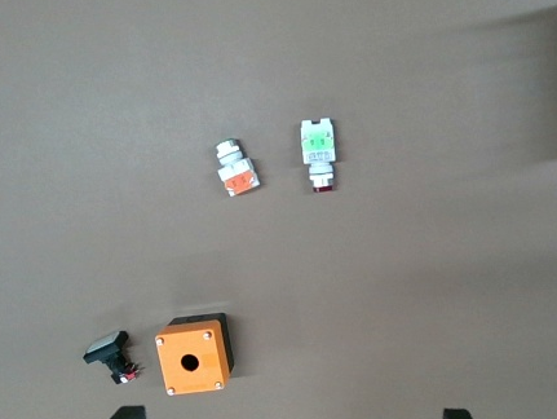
1. Using depth, how far is the orange box near (193, 358) from the spot at pixel (299, 35), in meters?
Approx. 0.401 m.
2. Estimate the distance that separates the spot at pixel (309, 136) and the spot at pixel (217, 42). (in meters)
Approx. 0.155 m.
3. Find the depth of the spot at pixel (231, 61). (in meters)
Approx. 0.609 m.
4. In this image, is the orange box near (193, 358) over 0.3 m away from the camera?
Yes.
5. Estimate, in the real 3D scene, the distance from the spot at pixel (231, 61) to the spot at pixel (124, 398). (in meters)
Approx. 0.460 m.
6. What's the depth of the spot at pixel (217, 42) in this frame, in meters?
Approx. 0.608 m.
7. Need to know if the spot at pixel (309, 136) is further from the camera than the spot at pixel (124, 398).
No.
